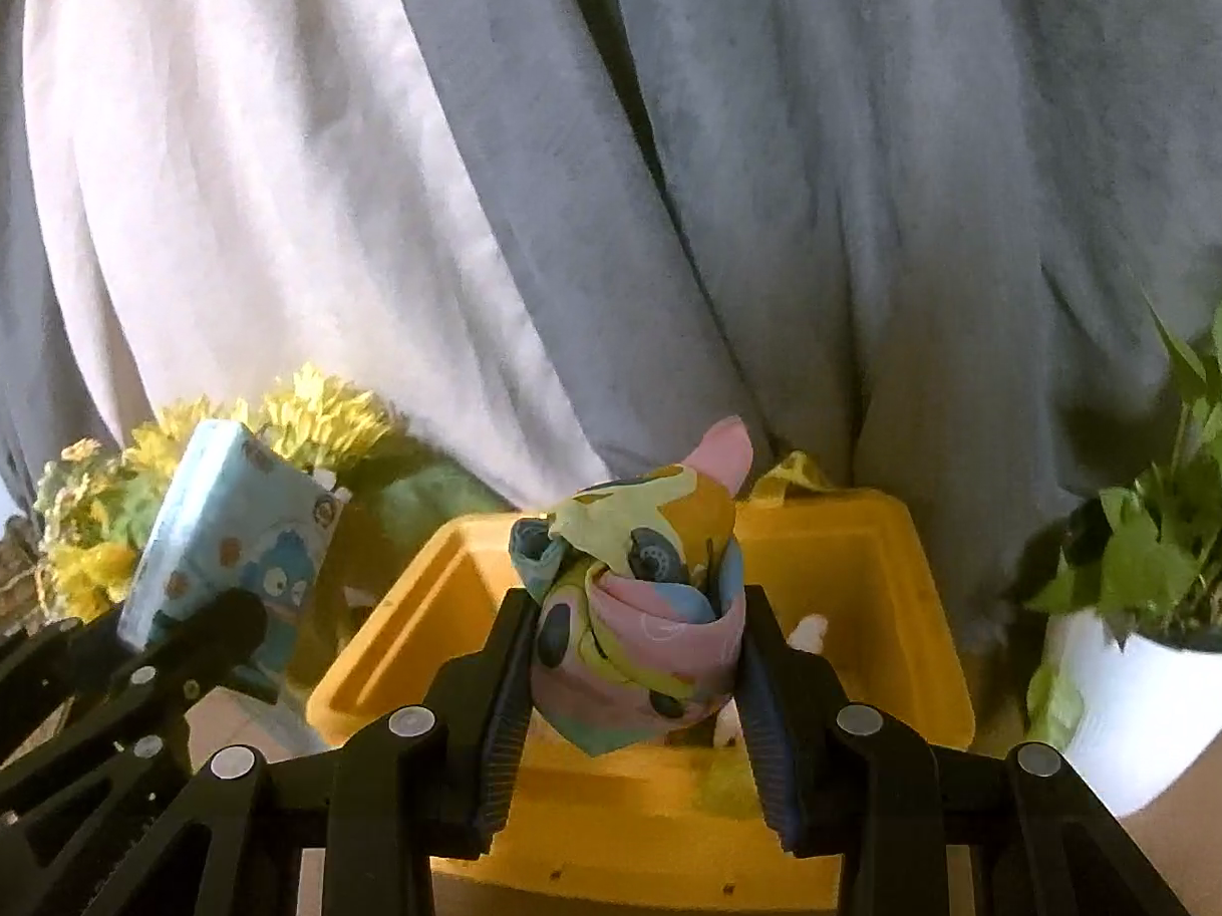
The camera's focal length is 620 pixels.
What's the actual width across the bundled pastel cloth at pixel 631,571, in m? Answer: 0.037 meters
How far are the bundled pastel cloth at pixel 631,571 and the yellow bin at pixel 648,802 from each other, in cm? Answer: 15.2 centimeters
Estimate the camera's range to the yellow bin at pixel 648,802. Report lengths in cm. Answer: 20.6 centimeters
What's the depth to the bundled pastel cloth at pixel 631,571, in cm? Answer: 10.6 centimeters
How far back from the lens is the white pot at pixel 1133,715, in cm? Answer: 18.8 centimeters
